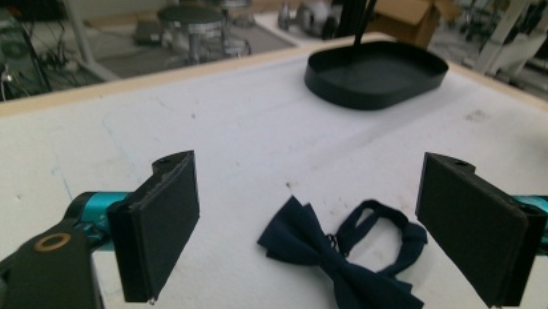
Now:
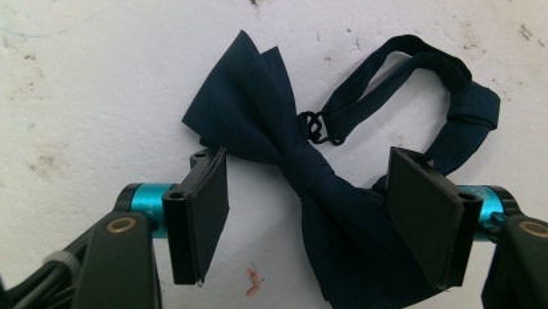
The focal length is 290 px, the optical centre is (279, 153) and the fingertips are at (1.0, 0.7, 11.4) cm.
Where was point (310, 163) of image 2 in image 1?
[336, 258]
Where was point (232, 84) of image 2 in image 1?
[287, 221]
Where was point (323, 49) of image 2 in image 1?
[328, 208]
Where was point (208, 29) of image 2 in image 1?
[265, 198]
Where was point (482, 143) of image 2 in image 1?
[423, 252]
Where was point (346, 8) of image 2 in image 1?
[336, 189]
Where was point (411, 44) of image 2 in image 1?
[374, 204]
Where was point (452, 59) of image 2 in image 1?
[397, 210]
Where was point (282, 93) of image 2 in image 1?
[316, 223]
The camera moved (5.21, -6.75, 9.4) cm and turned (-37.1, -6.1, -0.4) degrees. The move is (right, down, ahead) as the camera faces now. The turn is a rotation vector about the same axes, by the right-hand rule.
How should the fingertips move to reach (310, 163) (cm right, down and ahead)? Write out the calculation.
In image 1: (336, 258)
Lens distortion: small
With the camera's turn undone = (336, 258) rotated by (37.1, 6.1, 0.4) degrees = (369, 64)
Shift in y = 64 - 163 = -99 px
Pixels from centre = 64 - 153 = -89 px
Depth = (focal length · move down - pixels from centre · move ahead) / shift = (290 · (-6.75) - (-89) · 9.4) / (-99) = (-1957.5 - (-836.6)) / (-99) = -1120.9 / (-99) = 11.3 cm
Right of the camera = (x - centre x) · depth / focal length = (310 - 279) · 11.3 / 290 = 1.2 cm
Down from the camera = (y - centre y) · depth / focal length = (163 - 153) · 11.3 / 290 = 0.4 cm
From the fingertips = (right, down, depth) - fingertips = (1.2, 0.4, 11.3) - (1.0, 0.7, 11.4) = (0.2, -0.3, -0.1) cm
Between the fingers? yes
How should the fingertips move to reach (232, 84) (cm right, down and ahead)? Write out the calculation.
In image 1: (287, 221)
Lens distortion: small
With the camera's turn undone = (287, 221) rotated by (37.1, 6.1, 0.4) degrees = (321, 24)
Shift in x = 321 - 232 = 89 px
Pixels from centre = 321 - 279 = 42 px
Depth = (focal length · move right - pixels from centre · move ahead) / shift = (290 · 5.21 - 42 · 9.4) / 89 = (1510.9 - 394.8) / 89 = 1116.1 / 89 = 12.5 cm
Right of the camera = (x - centre x) · depth / focal length = (232 - 279) · 12.5 / 290 = -2.0 cm
Down from the camera = (y - centre y) · depth / focal length = (84 - 153) · 12.5 / 290 = -3.0 cm
From the fingertips = (right, down, depth) - fingertips = (-2.0, -3.0, 12.5) - (1.0, 0.7, 11.4) = (-3.0, -3.7, 1.1) cm
Between the fingers? no
